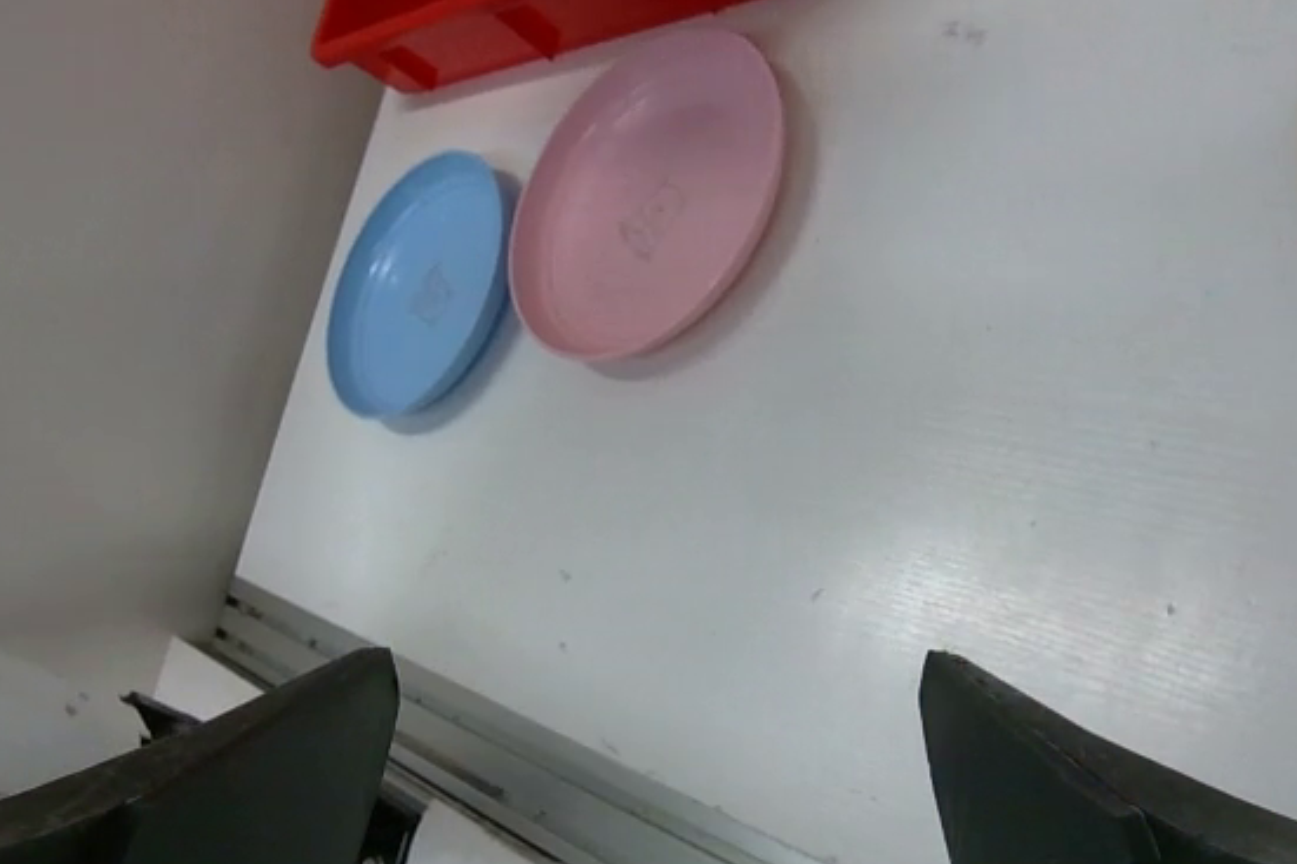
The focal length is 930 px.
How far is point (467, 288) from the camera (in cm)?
63.3
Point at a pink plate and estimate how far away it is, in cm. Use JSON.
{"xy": [646, 208], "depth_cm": 53.9}
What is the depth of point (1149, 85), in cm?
36.8
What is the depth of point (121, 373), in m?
0.730
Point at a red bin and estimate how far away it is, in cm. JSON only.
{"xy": [415, 43], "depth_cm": 65.1}
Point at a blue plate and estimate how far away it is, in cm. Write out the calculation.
Position in the image: (420, 295)
Edges: (360, 412), (485, 164)
Size in pixels = √((485 - 360)² + (412 - 164)²) = 278 px
True size ≈ 19.6 cm
Distance = focal length · true size / size in pixels = 930 · 19.6 / 278 = 65.6 cm
